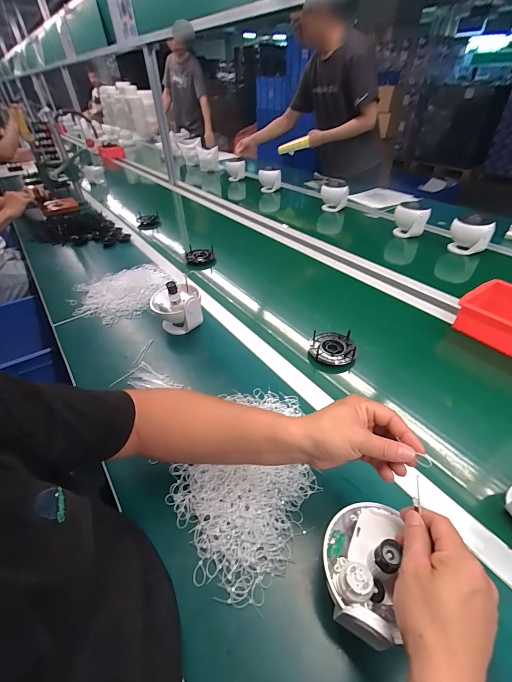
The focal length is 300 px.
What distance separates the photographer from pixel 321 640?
0.322 m

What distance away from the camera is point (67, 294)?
0.868 m

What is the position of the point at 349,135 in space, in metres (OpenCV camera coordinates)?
(0.500, -1.104, 1.620)

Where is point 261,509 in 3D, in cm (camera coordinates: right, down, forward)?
(0.7, 22.9, 39.8)

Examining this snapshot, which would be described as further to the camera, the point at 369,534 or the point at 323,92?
the point at 323,92

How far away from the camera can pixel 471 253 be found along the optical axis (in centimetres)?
100.7

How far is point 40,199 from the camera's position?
4.244 feet

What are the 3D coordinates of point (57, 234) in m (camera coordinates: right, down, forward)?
(-0.762, -0.409, 1.149)

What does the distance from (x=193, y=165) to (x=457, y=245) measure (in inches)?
73.55

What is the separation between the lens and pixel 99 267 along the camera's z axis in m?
1.036

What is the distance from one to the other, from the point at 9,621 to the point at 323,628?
313 mm

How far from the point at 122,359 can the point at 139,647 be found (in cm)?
51.2

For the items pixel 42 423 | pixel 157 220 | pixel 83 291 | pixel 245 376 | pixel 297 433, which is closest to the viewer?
pixel 42 423

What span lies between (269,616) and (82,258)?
1.155 m

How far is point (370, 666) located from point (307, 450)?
231 millimetres

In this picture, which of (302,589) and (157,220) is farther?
(157,220)

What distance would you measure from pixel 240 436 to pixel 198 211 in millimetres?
1524

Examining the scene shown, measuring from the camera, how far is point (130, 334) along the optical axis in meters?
0.732

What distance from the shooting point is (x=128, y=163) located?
2199 millimetres

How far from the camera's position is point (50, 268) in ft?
3.481

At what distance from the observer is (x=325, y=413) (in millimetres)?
336

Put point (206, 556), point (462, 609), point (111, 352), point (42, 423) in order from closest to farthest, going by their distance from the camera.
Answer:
point (462, 609) < point (42, 423) < point (206, 556) < point (111, 352)

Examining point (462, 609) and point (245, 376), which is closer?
point (462, 609)
